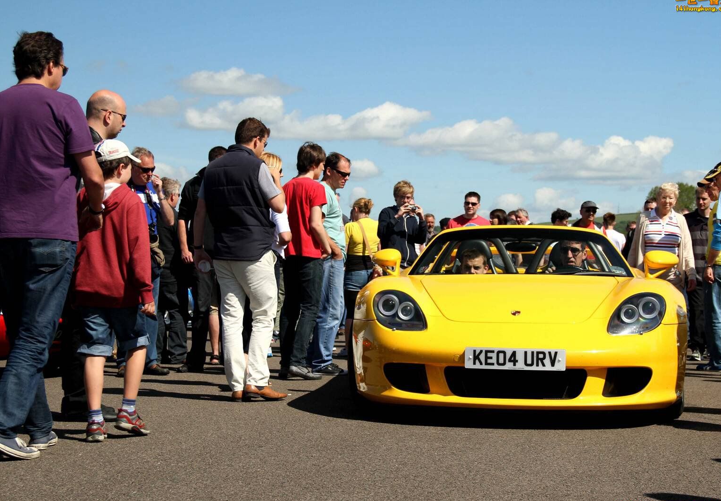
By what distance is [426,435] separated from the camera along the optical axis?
5072 millimetres

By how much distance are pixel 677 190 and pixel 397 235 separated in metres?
2.99

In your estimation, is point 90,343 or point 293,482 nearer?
point 293,482

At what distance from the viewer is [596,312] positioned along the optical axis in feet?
18.0

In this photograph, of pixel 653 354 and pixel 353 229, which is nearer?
pixel 653 354

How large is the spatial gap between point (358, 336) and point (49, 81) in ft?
7.53

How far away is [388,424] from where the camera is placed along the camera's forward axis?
5473 millimetres

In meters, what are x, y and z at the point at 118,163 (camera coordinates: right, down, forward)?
(-1.30, -0.47, 5.12)

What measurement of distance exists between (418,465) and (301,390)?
9.41 ft

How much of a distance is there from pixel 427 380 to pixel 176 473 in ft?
5.71

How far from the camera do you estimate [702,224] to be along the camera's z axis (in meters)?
10.5

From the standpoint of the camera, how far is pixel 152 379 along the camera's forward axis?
25.3 ft

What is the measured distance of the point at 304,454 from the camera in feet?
14.8

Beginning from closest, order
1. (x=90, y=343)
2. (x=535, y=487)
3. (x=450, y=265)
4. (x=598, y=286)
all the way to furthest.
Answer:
1. (x=535, y=487)
2. (x=90, y=343)
3. (x=598, y=286)
4. (x=450, y=265)

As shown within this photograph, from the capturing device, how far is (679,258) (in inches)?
381

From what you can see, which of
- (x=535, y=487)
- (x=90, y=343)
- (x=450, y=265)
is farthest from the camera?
(x=450, y=265)

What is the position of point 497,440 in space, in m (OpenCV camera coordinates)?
(0.71, 0.99, 4.95)

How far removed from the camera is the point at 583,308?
5.55 m

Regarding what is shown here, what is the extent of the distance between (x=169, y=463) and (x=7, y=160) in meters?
1.58

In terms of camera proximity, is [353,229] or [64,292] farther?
[353,229]

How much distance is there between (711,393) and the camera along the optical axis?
7146mm

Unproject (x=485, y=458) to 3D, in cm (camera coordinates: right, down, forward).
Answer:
(59, 97, 445)

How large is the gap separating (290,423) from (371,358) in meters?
0.60
